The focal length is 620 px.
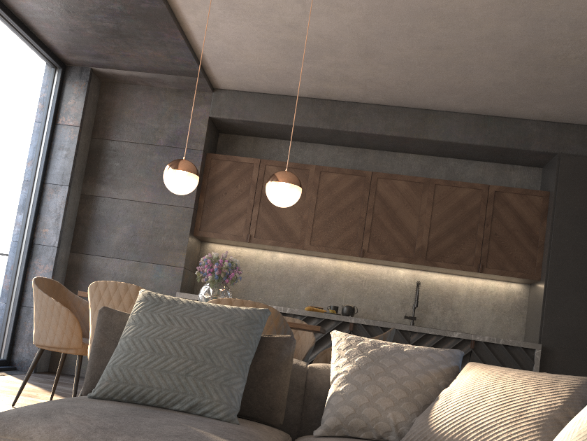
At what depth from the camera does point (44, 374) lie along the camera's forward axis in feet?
18.7

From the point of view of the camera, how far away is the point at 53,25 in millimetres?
5401

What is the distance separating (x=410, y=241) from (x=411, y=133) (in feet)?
3.42

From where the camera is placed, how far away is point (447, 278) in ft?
20.5

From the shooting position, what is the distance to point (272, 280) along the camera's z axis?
21.1ft

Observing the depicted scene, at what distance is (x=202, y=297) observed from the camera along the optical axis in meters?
3.90

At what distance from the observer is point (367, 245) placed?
6054 mm

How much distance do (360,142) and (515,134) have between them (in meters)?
1.49

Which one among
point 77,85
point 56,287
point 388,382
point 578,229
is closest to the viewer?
point 388,382

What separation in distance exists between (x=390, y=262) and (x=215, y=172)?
199 cm

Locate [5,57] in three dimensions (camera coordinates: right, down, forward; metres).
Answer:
(-2.43, -1.36, 5.28)

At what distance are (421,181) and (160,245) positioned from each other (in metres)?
2.65

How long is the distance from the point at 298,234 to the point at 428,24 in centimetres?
236

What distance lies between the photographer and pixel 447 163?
6501 mm

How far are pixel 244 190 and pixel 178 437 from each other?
475 centimetres

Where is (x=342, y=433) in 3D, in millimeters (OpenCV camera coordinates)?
(167, 720, 2042)

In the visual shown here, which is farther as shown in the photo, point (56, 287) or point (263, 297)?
point (263, 297)

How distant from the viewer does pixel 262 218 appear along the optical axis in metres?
6.21

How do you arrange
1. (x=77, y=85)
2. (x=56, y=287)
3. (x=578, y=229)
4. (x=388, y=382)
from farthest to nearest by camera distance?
(x=77, y=85), (x=578, y=229), (x=56, y=287), (x=388, y=382)

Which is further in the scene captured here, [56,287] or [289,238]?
[289,238]

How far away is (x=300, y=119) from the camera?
6.23 meters

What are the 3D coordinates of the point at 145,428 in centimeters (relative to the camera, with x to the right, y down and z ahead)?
(-41, 57, 166)
